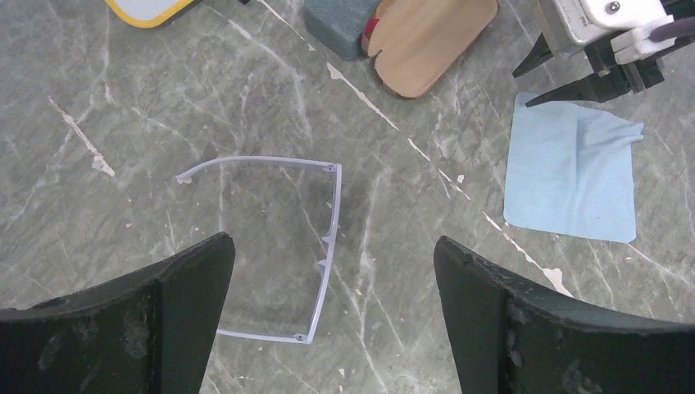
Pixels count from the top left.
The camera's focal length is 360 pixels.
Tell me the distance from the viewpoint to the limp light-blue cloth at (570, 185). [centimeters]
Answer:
34.6
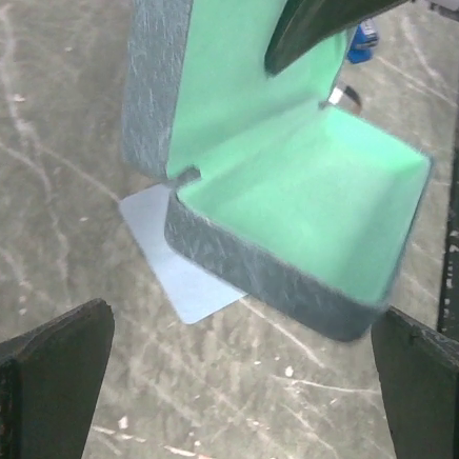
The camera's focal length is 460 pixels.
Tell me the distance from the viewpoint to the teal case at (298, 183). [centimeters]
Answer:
18.5
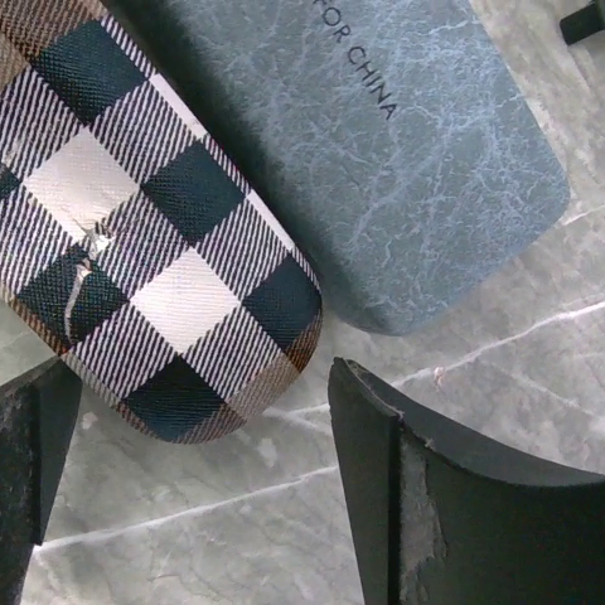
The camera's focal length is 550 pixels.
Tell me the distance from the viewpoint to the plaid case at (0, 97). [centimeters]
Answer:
11.2
